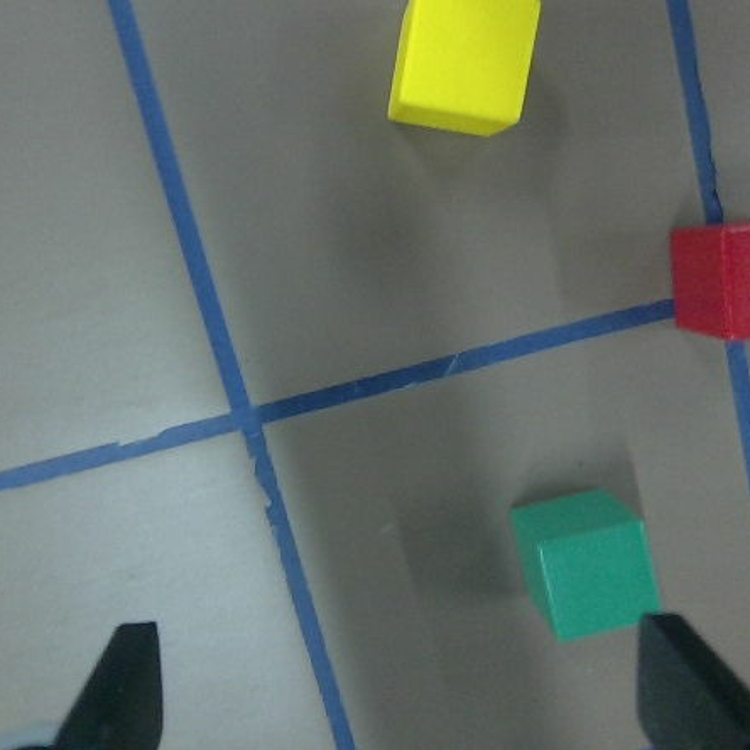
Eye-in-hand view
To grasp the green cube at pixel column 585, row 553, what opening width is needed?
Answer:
5.8 centimeters.
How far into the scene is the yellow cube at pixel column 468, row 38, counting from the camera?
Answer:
31.0 centimeters.
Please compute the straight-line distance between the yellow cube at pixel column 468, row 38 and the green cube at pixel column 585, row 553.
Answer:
22.5 centimeters.
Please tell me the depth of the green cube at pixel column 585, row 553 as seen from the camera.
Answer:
34.8 centimeters.
